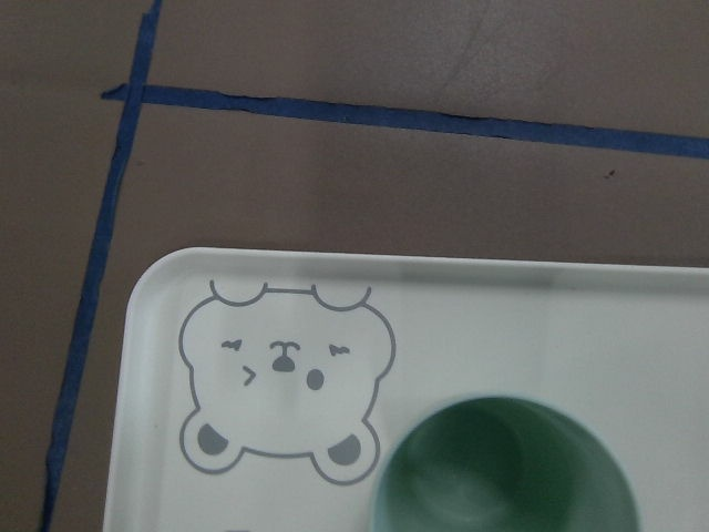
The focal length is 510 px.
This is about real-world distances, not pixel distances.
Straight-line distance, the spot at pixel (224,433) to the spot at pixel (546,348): 15.2 centimeters.
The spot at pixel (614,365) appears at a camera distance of 22.7 centimeters.
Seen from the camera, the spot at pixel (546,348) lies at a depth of 23.0 centimeters.
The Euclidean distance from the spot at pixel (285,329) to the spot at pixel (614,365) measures 14.9 centimeters.
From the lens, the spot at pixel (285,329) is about 24.2 centimeters away.
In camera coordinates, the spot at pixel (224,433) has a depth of 23.7 centimeters.
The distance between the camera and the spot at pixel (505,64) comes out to 25.2 centimeters.
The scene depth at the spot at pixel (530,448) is 22.5 centimeters.
